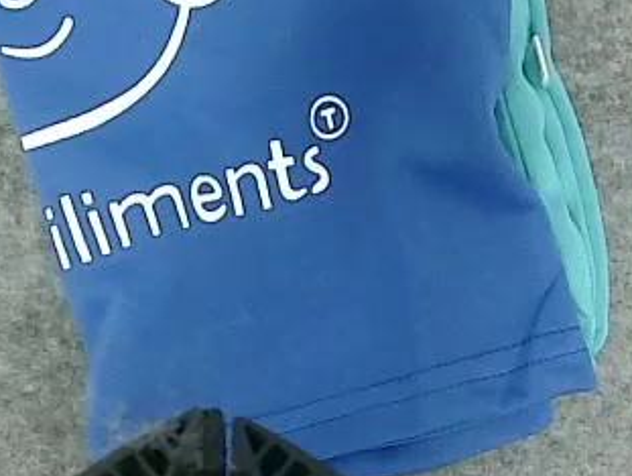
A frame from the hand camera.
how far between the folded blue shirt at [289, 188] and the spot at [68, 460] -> 0.113 m
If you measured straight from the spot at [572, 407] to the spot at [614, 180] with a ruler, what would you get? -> 0.079 m
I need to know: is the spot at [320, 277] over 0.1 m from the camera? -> Yes
